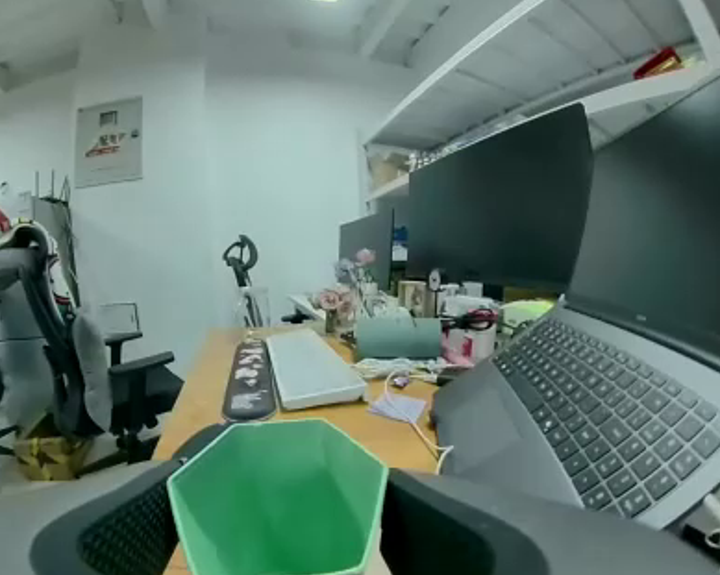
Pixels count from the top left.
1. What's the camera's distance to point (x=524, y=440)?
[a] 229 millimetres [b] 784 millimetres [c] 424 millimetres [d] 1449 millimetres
[a] 229 millimetres
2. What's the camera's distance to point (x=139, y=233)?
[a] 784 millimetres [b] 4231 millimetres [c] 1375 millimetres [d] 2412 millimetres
[c] 1375 millimetres
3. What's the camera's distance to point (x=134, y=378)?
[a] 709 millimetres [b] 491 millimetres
[a] 709 millimetres
